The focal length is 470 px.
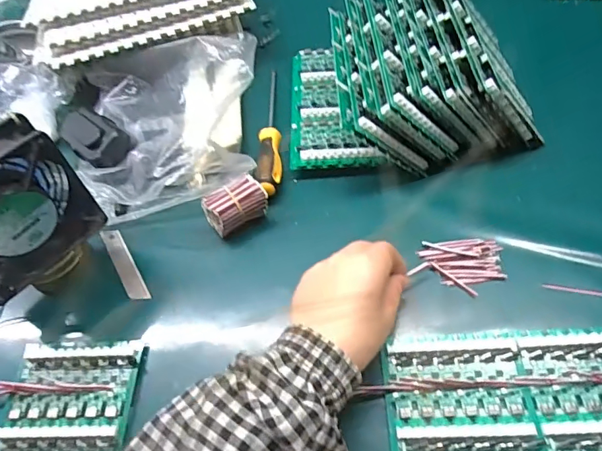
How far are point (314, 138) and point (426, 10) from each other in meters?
0.175

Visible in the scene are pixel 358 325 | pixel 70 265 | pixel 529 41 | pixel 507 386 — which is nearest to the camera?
pixel 358 325

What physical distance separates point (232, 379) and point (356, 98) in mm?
282

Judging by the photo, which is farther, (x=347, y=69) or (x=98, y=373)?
(x=347, y=69)

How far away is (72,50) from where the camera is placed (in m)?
0.545

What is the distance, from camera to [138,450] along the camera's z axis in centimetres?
28.9

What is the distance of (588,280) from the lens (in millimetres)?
397

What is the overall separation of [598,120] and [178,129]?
1.467 ft

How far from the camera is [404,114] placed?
1.393ft

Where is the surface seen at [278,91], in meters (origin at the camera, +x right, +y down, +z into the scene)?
(-0.028, -0.162, 0.573)

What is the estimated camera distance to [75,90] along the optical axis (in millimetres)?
592

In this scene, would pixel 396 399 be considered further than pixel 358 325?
Yes

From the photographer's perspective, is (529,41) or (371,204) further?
(529,41)

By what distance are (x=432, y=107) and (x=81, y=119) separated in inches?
14.86

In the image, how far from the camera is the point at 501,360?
36.6 centimetres

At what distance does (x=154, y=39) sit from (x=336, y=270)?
0.387m

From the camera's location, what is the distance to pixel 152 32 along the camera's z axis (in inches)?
21.80

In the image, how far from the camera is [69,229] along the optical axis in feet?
1.424

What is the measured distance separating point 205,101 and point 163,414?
1.210 ft

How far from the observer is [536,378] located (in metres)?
0.356

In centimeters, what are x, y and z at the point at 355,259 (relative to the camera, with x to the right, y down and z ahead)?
(3.8, 2.4, 33.1)

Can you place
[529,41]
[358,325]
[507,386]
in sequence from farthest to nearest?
[529,41]
[507,386]
[358,325]

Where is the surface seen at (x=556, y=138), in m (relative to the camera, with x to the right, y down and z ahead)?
(0.274, -0.094, 0.507)
